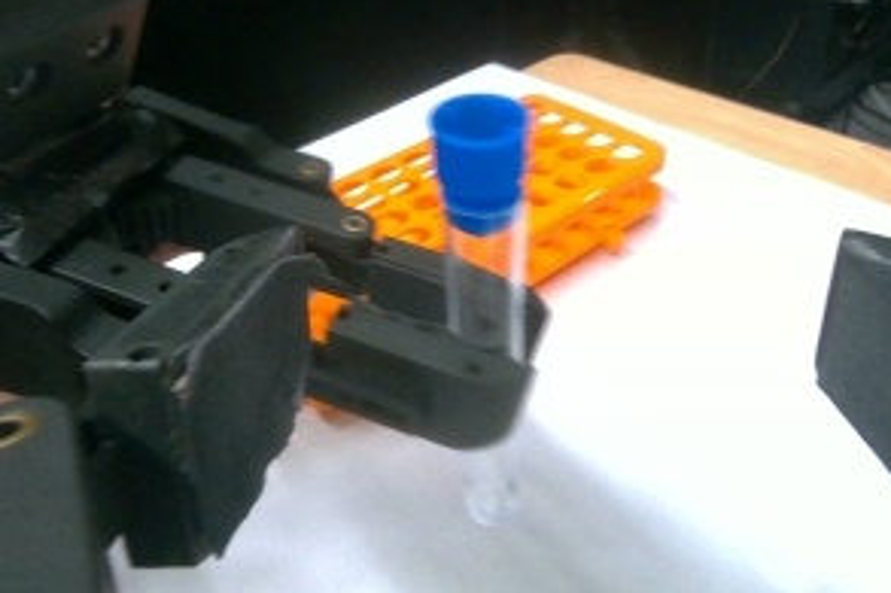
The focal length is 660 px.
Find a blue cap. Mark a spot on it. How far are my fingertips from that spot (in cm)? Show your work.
Where the fingertips would meet: pixel (549, 268), depth ~ 11.2 cm
Blue cap: pixel (478, 120), depth ~ 10.7 cm
Ahead = object depth - fingertip depth = 10.7 - 11.2 = -0.5 cm
Right of the fingertips ~ -1.2 cm
Down from the fingertips ~ -2.4 cm
Distance = sqrt(ahead**2 + right**2 + down**2) = sqrt((-0.5)**2 + (-1.2)**2 + (-2.4)**2) = 2.7 cm
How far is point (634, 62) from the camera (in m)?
1.640
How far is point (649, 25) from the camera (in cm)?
157.2
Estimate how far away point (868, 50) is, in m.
1.701
